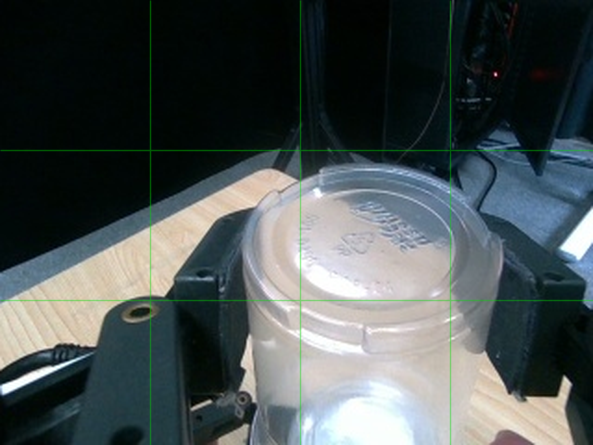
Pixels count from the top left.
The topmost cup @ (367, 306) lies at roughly 0.071 meters from the camera.
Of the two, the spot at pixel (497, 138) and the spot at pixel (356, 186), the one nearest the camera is the spot at pixel (356, 186).
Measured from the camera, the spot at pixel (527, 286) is 0.071 meters away.
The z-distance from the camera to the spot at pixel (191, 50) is 1.213 meters.
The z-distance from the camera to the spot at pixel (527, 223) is 1.414 meters.
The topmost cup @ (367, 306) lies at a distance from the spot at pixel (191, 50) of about 1.298 meters.
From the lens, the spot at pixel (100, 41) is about 1.043 meters away.
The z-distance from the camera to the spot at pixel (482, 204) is 1.526 meters.
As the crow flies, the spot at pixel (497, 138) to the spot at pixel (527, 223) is 0.676 meters.
